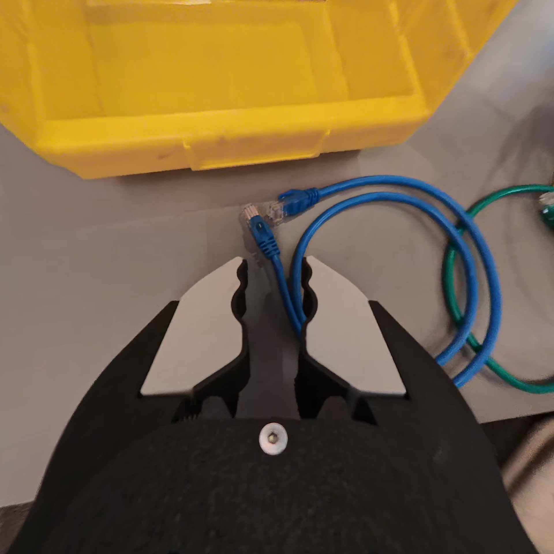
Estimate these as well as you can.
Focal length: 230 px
**Can you tell me which is farther away, the point at (363,544) or the point at (189,261)?**
point at (189,261)

**How far from the camera would you say the point at (551,303) is? In cm, please.**
19.2

**I'd like the distance from the camera to the point at (517,480). In cm, please.**
21.5

**From where the camera is, is the point at (264,40) the more distant one compared to the point at (493,449)? Reply YES or NO.**
NO

